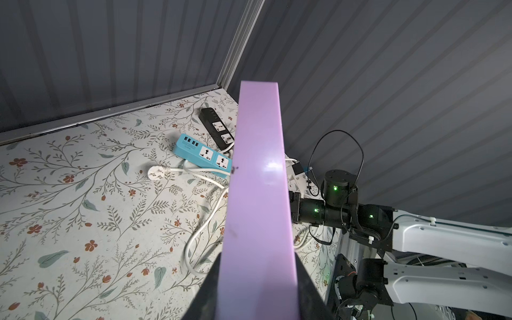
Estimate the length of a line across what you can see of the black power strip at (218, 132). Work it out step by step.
Actual size ≈ 15.0 cm
Edges: (203, 108), (228, 146)
Apparent size = √((228 - 203)² + (146 - 108)²) = 45 px
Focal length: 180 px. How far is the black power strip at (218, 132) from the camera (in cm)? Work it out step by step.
Depth = focal length × actual size / apparent size = 180 × 15.0 / 45 = 60.0 cm
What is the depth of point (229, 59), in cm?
71.9
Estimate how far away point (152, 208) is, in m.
0.388
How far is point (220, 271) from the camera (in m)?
0.069
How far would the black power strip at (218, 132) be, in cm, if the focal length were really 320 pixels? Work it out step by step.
Depth = focal length × actual size / apparent size = 320 × 15.0 / 45 = 106.7 cm
